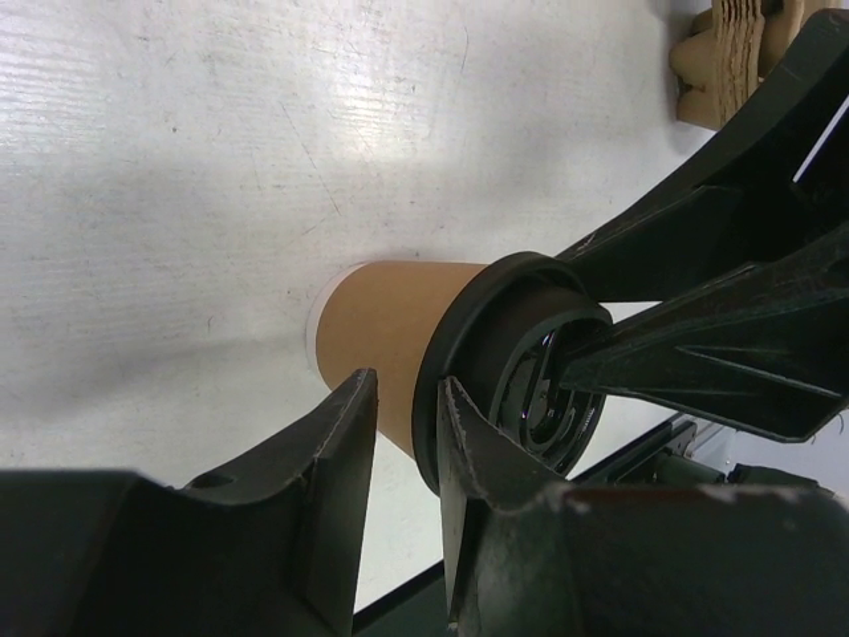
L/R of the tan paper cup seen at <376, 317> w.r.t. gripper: left
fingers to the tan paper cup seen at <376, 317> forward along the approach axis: 3.5 centimetres
